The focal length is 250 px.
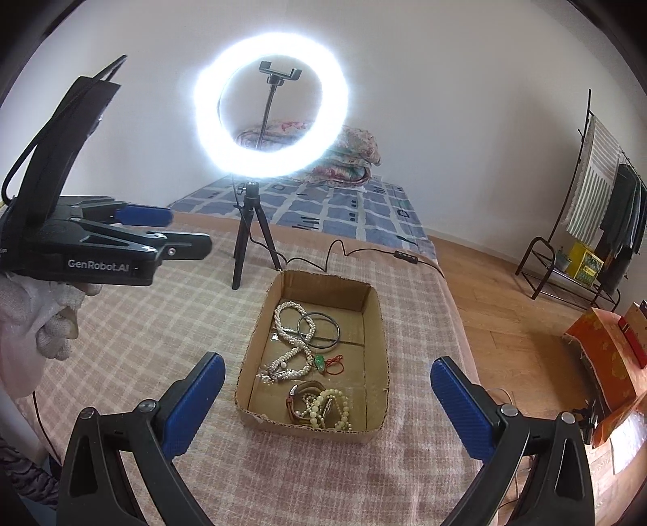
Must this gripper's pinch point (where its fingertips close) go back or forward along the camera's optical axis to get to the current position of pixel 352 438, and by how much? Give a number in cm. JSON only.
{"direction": "forward", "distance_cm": 11.0}

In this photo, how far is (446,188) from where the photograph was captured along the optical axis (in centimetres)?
153.5

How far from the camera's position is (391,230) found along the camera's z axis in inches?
34.50

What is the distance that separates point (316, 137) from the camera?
345 mm

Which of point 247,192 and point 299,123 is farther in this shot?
point 299,123

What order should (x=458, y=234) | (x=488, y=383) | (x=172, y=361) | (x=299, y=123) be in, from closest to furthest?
1. (x=172, y=361)
2. (x=488, y=383)
3. (x=299, y=123)
4. (x=458, y=234)

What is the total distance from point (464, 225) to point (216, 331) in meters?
1.863

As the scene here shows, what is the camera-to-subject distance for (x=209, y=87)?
0.294 m

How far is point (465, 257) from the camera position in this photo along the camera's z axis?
1577mm

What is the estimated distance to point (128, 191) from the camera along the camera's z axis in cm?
57.3

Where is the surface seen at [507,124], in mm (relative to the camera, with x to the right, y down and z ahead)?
(1281, -1107, 1128)

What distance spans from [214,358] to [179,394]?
0.028m

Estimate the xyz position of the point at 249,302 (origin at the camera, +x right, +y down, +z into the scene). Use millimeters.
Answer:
(-139, 37, 440)

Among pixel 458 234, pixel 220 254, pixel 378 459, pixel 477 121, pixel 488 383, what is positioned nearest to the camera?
pixel 378 459

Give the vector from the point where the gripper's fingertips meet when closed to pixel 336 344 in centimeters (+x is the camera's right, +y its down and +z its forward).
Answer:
(1.7, 6.3, 25.8)

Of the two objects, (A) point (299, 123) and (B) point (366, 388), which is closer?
(B) point (366, 388)

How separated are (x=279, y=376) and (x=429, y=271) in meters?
0.504

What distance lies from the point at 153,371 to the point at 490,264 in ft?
6.606

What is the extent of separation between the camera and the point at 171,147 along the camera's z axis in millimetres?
702

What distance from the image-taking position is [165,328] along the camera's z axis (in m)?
0.351

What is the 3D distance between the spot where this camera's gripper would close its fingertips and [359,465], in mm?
218

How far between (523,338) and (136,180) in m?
1.804

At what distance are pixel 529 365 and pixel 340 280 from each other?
107.5cm

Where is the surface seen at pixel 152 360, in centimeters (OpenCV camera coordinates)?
(-26.2, 11.9, 29.8)

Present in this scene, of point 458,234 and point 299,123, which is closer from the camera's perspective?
point 299,123

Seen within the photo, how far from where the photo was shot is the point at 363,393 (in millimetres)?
321

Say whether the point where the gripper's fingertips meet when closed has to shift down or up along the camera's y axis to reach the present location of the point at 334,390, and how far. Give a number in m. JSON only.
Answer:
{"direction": "down", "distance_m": 0.099}
